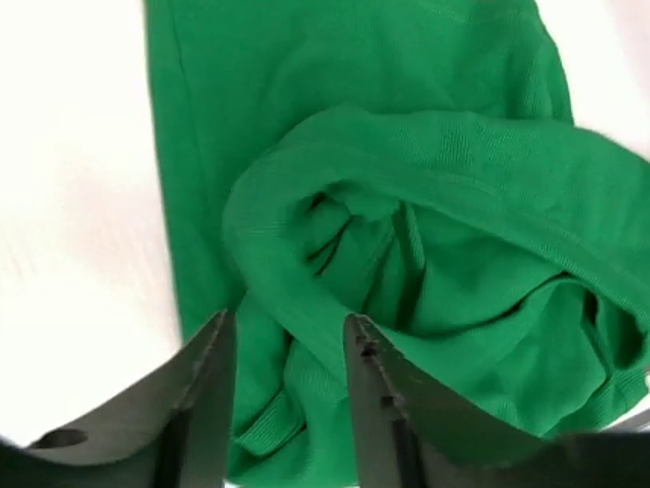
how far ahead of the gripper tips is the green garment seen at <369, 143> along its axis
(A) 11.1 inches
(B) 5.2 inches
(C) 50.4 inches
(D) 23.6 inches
B
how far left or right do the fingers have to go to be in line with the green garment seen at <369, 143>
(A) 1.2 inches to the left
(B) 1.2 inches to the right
B
